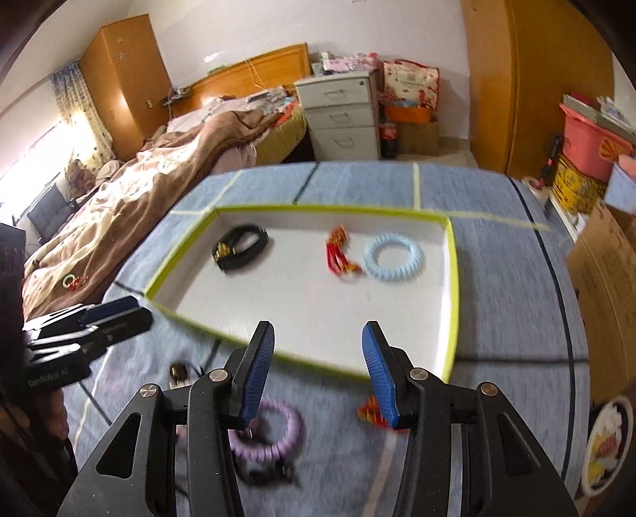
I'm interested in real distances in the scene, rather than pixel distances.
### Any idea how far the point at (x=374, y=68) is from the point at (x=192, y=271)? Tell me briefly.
Just about 148.7 centimetres.

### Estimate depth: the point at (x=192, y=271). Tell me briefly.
Around 26.3 centimetres.

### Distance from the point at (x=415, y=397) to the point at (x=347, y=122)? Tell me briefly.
~133.9 centimetres

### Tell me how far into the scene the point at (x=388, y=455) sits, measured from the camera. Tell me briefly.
Depth: 11.5 centimetres.

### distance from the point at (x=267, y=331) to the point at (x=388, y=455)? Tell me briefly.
Roughly 11.2 centimetres.

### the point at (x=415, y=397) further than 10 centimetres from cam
No

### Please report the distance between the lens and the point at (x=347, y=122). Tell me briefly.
Depth: 112.7 centimetres.

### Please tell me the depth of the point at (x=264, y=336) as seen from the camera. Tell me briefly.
10.1 centimetres or so.

